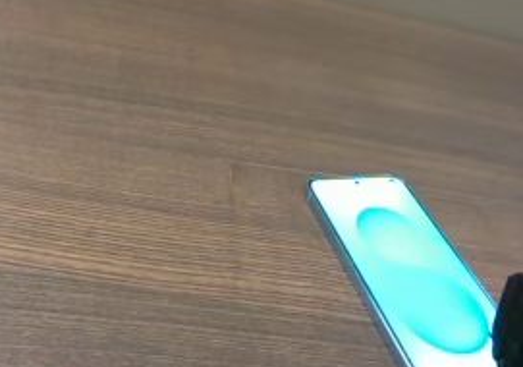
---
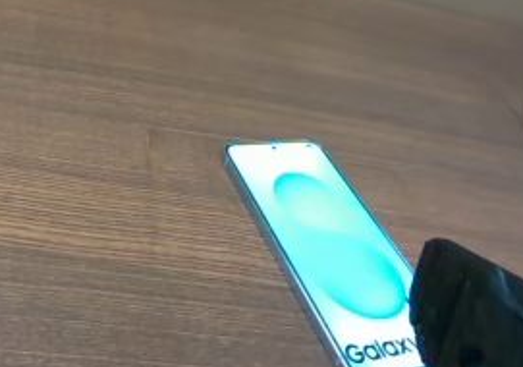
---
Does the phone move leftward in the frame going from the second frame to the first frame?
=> No.
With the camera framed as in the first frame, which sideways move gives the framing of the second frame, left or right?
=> Right.
